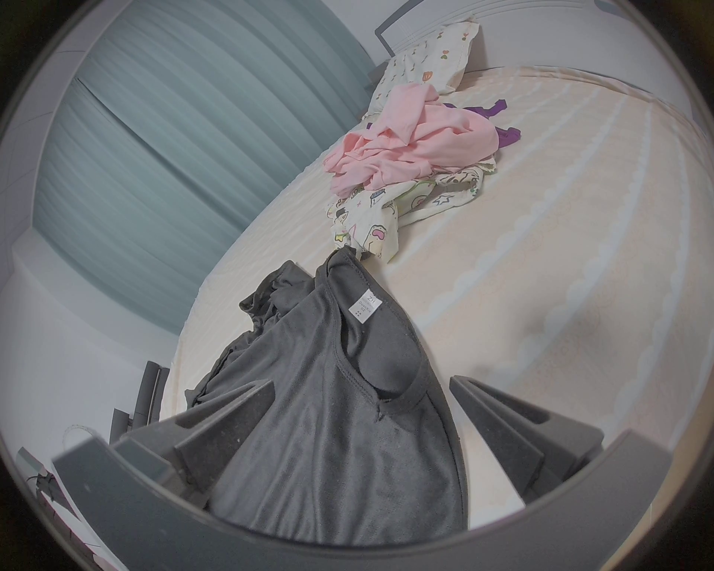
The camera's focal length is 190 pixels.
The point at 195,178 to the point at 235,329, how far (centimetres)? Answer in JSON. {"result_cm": 142.6}
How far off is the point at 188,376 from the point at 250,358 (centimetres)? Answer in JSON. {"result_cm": 46.5}
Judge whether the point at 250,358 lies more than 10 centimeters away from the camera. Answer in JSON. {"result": true}
